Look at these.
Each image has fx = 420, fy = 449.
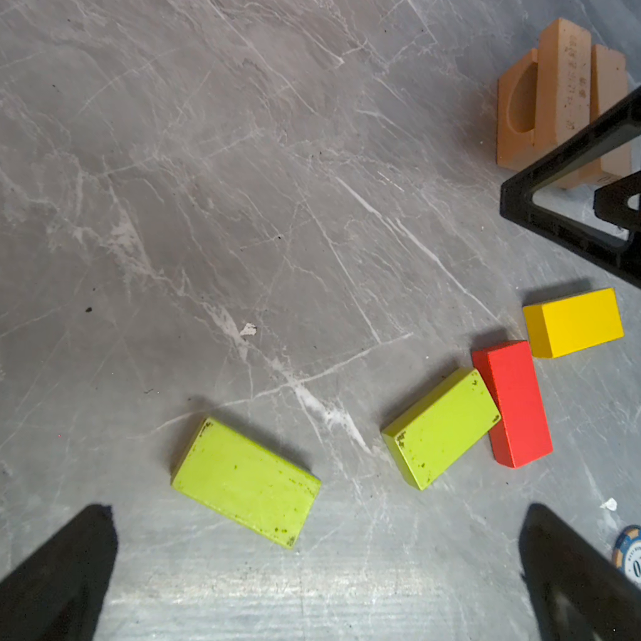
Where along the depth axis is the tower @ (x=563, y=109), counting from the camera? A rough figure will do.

From the lens, the tower @ (x=563, y=109) is about 23 centimetres away.

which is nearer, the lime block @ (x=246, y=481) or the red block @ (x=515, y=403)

For the lime block @ (x=246, y=481) versus the red block @ (x=515, y=403), closer to the camera is the lime block.

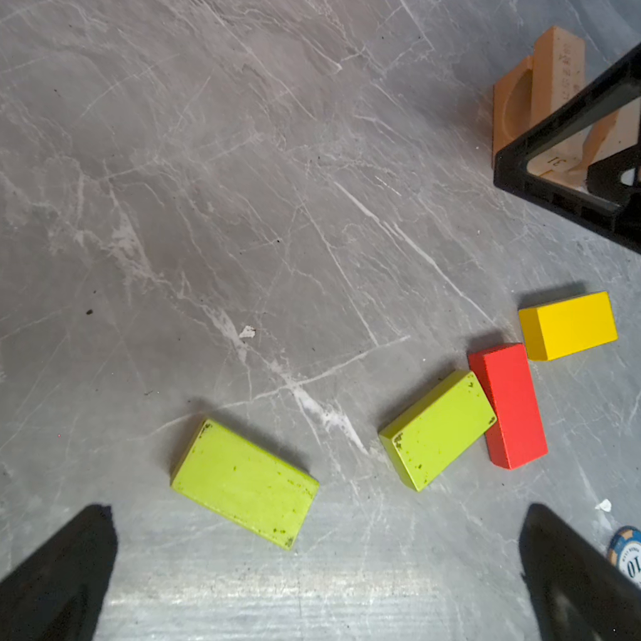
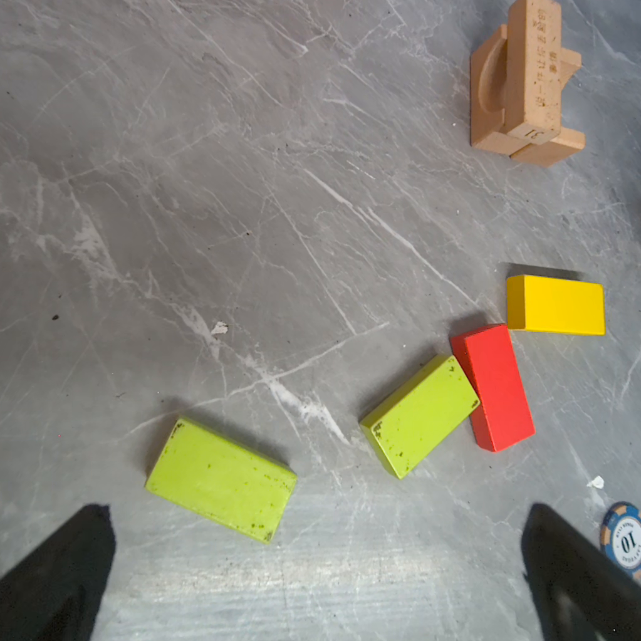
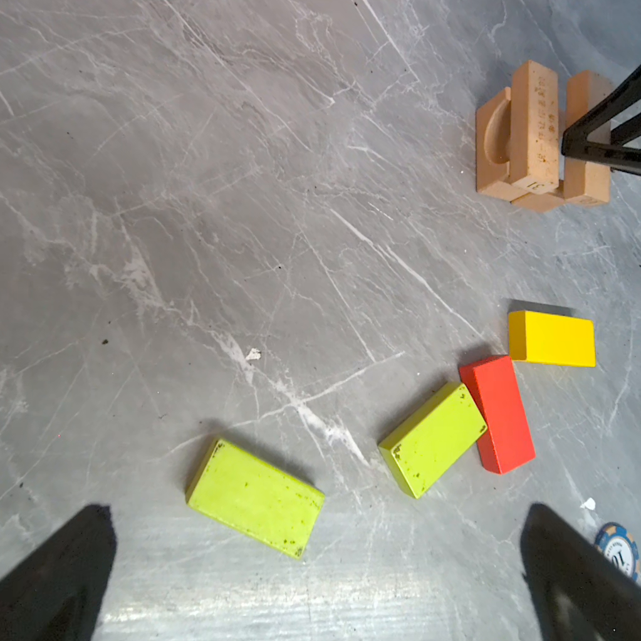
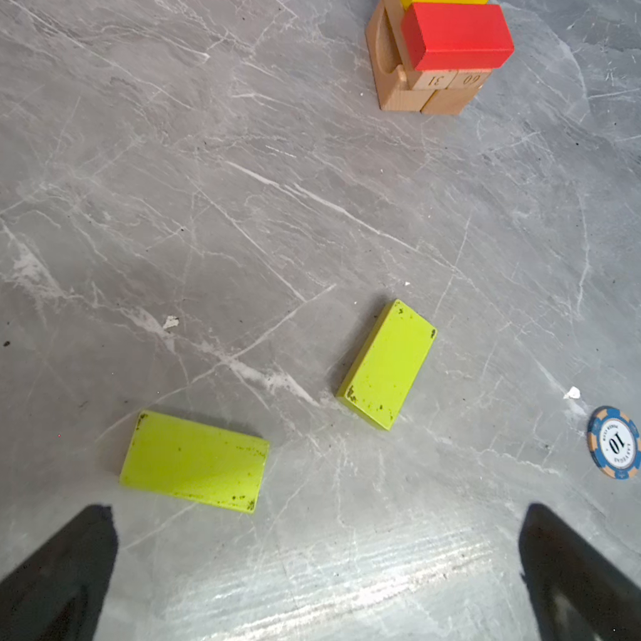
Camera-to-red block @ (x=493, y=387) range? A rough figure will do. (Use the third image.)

The depth of the red block @ (x=493, y=387) is 23 centimetres.

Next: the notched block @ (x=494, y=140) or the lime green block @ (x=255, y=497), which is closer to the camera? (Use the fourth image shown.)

Looking at the notched block @ (x=494, y=140) and the lime green block @ (x=255, y=497), what sits nearer the lens is the lime green block.

